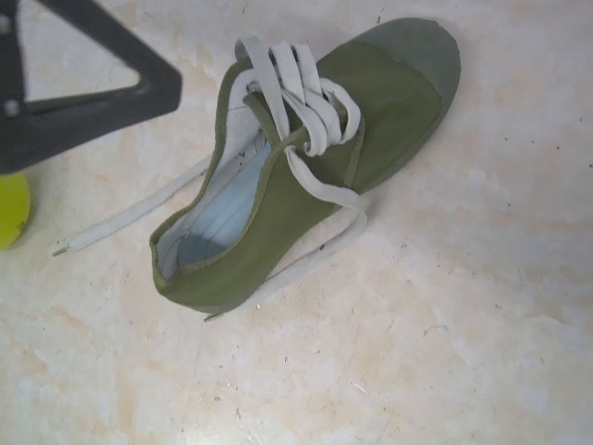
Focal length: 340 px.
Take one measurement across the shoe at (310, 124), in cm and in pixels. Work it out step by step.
Physical size ≈ 24.6 cm
Endpoints: (164, 296), (400, 19)
Size in the image = sqrt((400 - 164)^2 + (296 - 19)^2) = 364 px
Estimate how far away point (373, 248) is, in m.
0.257
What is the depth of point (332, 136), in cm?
19.6
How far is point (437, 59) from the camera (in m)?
0.231
